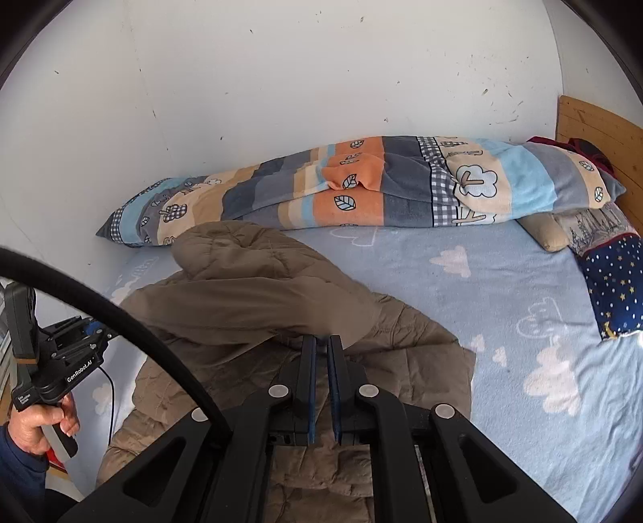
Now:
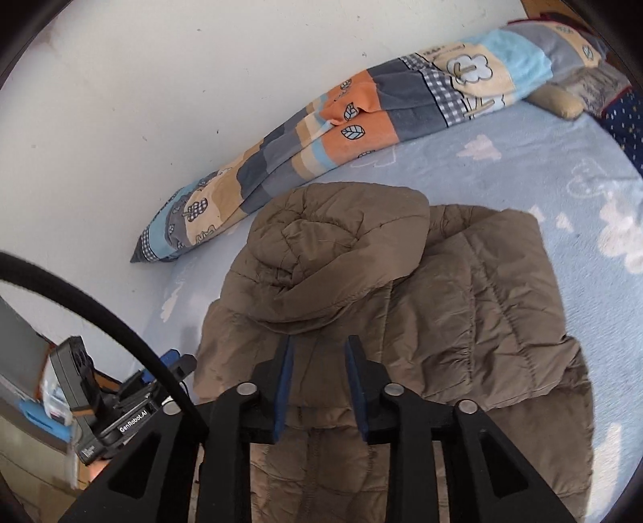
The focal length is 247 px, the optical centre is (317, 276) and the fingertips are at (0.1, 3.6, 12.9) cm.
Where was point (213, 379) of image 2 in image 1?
[157, 406]
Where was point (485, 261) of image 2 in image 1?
[415, 384]
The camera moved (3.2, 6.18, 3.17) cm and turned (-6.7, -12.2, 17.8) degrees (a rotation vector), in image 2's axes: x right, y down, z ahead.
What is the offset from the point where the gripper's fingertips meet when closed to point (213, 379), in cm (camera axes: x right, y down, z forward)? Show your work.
Match in image 1: (157, 406)
Lens distortion: too large to triangulate
Depth by eye ≈ 29.0 cm
Right of the camera ≈ -13.9 cm
Down from the camera ≈ 13.8 cm
From the fingertips = (right, down, depth) - fingertips = (-13.9, 13.8, 29.0) - (0.1, 3.6, 12.9) = (-14.0, 10.2, 16.1) cm
Would closing now pinch that exact spot? no
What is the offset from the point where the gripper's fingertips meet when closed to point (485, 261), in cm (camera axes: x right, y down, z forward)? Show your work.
Match in image 1: (415, 384)
Lens distortion: too large to triangulate
Depth by eye ≈ 19.3 cm
Right of the camera ≈ 15.8 cm
Down from the camera ≈ -1.5 cm
From the fingertips = (right, down, depth) - fingertips = (15.8, -1.5, 19.3) - (0.1, 3.6, 12.9) = (15.7, -5.1, 6.4) cm
Would closing now pinch that exact spot? no
